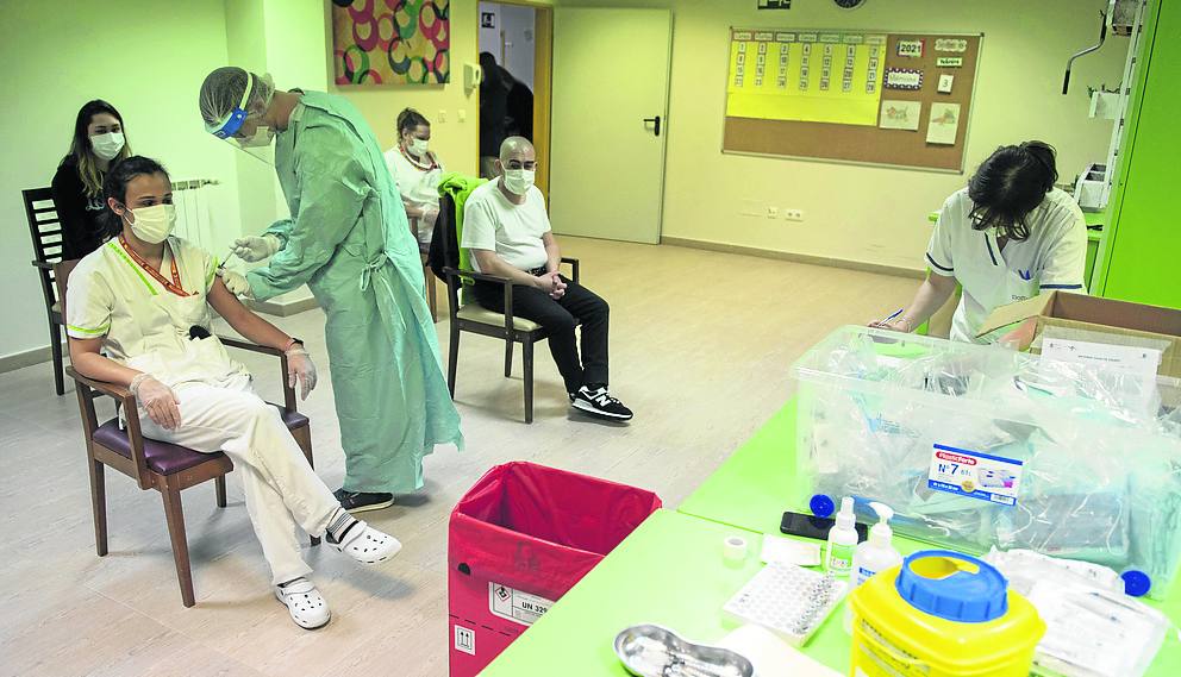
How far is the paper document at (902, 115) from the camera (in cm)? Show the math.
Edges: (879, 115), (920, 115)
Real size parallel to the image plane ~ 28.8 cm
Size in the image = 920 - 879 = 41 px
Focal length ~ 930 px
Depth = focal length * real size / size in the image = 930 * 28.8 / 41 = 653.3 cm
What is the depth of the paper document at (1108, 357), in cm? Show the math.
Edges: (1042, 346), (1159, 363)
Real size parallel to the image plane ~ 21.6 cm
Size in the image = sqrt((1159 - 1042)**2 + (363 - 346)**2) = 118 px
Depth = focal length * real size / size in the image = 930 * 21.6 / 118 = 170.2 cm
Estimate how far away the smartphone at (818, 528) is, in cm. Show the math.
Edges: (780, 520), (867, 535)
Real size parallel to the image plane ~ 15.1 cm
Size in the image = sqrt((867 - 780)**2 + (535 - 520)**2) = 88 px
Depth = focal length * real size / size in the image = 930 * 15.1 / 88 = 159.6 cm
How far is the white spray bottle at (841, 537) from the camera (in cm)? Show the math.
Edges: (850, 497), (836, 576)
Real size parallel to the image plane ~ 12.6 cm
Size in the image = sqrt((850 - 836)**2 + (576 - 497)**2) = 80 px
Depth = focal length * real size / size in the image = 930 * 12.6 / 80 = 146.5 cm
